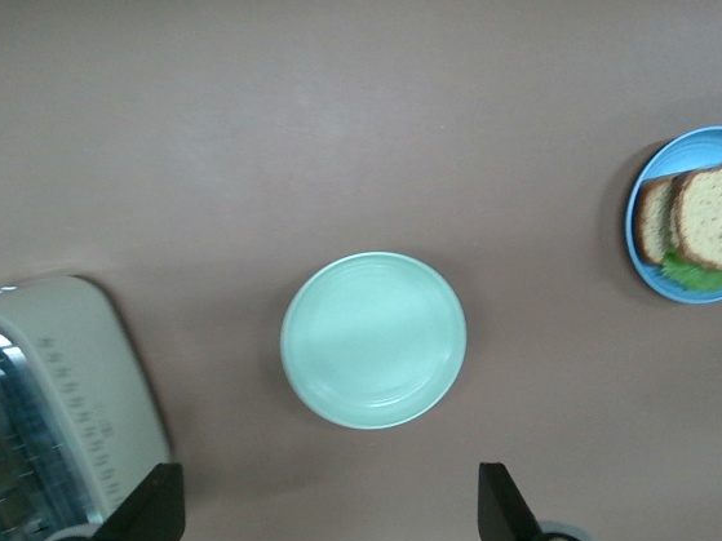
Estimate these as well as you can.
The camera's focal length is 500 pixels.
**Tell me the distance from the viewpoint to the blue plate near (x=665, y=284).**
It's 22.5 inches away.

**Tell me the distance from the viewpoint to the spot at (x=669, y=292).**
It's 22.4 inches away.

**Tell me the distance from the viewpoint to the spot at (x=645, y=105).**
It's 21.7 inches away.

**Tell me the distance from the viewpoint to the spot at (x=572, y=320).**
It's 23.0 inches away.

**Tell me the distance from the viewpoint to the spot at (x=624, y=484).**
It's 24.6 inches away.

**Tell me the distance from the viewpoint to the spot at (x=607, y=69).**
It's 21.4 inches away.

